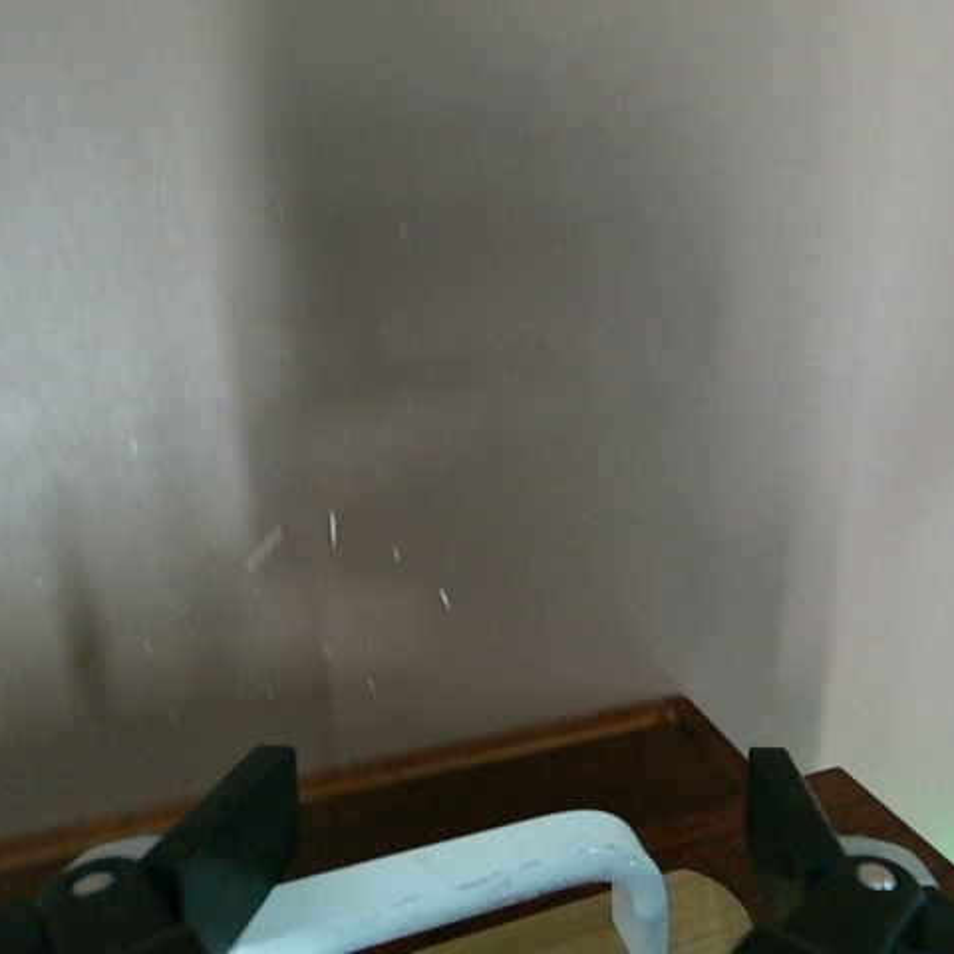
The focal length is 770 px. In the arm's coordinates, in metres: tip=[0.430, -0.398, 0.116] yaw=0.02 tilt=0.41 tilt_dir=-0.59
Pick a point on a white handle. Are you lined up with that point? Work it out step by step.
White handle: pixel (529, 865)
Spot straight below the gripper: (524, 776)
Gap right in the image ≈ -0.007 m
Gap up in the image ≈ 0.002 m
Image right, in the arm's axes = (cos(yaw), sin(yaw)) = (cos(0.02), sin(0.02)) = (1.000, 0.020)
Image up, in the arm's axes = (-sin(yaw), cos(yaw)) = (-0.020, 1.000)
Move = gap right × image right + gap up × image up = -0.007 × (1.000, 0.020) + 0.002 × (-0.020, 1.000) = (-0.007, 0.002) m
Target = tip + move = (0.430, -0.398) + (-0.007, 0.002) = (0.423, -0.396) m
Distance to move = √((-0.007)² + 0.002²) = 0.007 m
Lined up (within 0.02 m)? 0.007 < 0.02, so yes
